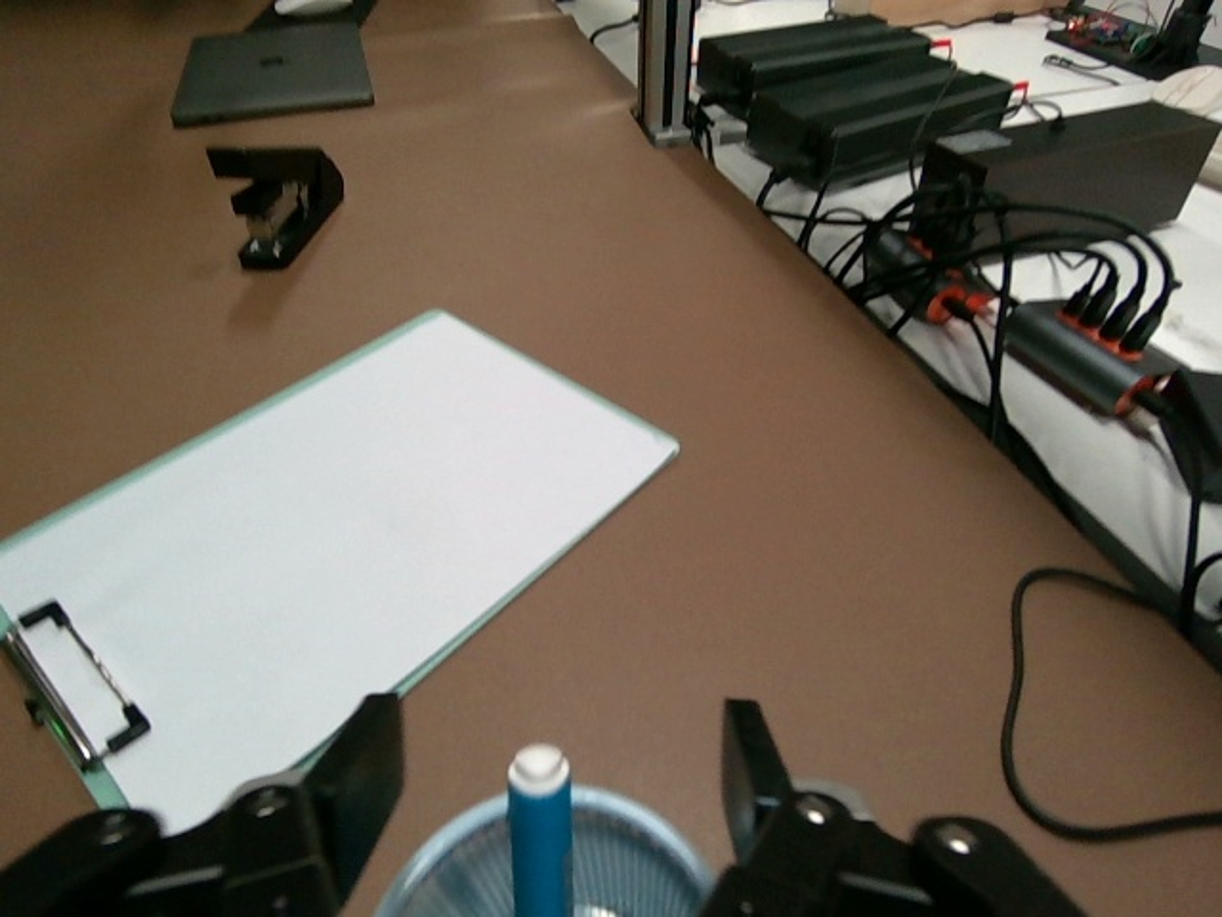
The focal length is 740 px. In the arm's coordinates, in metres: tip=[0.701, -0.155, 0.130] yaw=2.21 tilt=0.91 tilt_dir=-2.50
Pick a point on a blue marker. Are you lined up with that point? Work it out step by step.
Blue marker: at (543, 839)
Where the gripper would land if lowered vertically: (572, 773)
Gap right in the picture ≈ -0.007 m
Gap up in the picture ≈ -0.012 m
Picture right, in the arm's axes = (cos(yaw), sin(yaw)) = (cos(2.21), sin(2.21)) = (-0.597, 0.803)
Picture up, in the arm's axes = (-sin(yaw), cos(yaw)) = (-0.803, -0.597)
Move = gap right * picture right + gap up * picture up = -0.007 * (-0.597, 0.803) + (-0.012) * (-0.803, -0.597) = (0.014, 0.002) m
Target = tip + move = (0.701, -0.155) + (0.014, 0.002) = (0.715, -0.153) m
Length of the move = sqrt(0.014^2 + 0.002^2) = 0.014 m
Lined up (within 0.02 m)? 0.014 < 0.02, so yes
